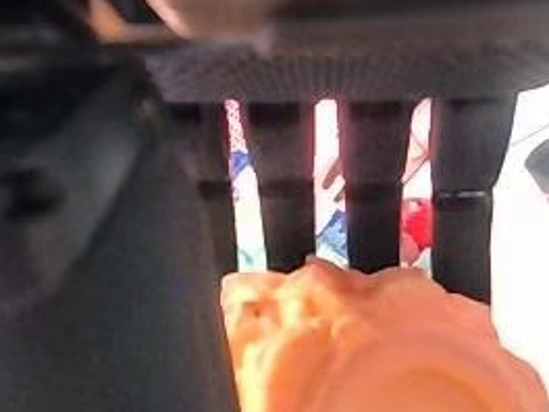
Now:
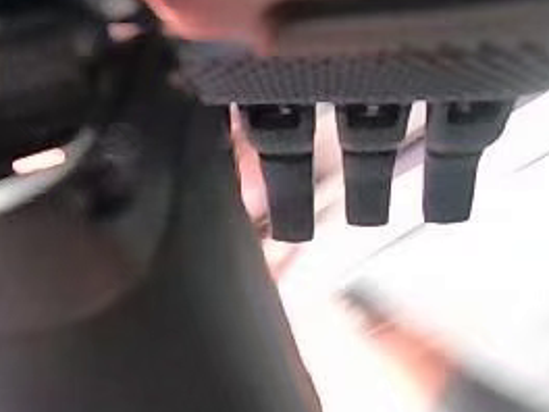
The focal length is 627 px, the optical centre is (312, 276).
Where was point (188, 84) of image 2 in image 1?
on the gripper
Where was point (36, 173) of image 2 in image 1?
moved
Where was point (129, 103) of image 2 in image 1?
on the gripper
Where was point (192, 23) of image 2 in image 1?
on the gripper
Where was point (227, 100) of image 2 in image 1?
on the gripper
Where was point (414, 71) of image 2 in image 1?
on the gripper
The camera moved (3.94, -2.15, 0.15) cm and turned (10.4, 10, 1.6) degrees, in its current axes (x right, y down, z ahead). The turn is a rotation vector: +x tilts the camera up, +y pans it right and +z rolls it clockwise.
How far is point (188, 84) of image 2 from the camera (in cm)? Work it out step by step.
Same point in image 1: it moves with the camera, so can't triangulate
Estimated depth: about 6.2 cm
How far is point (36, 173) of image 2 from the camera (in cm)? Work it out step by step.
Same point in image 1: it moved, so can't triangulate
Estimated depth: about 5.3 cm
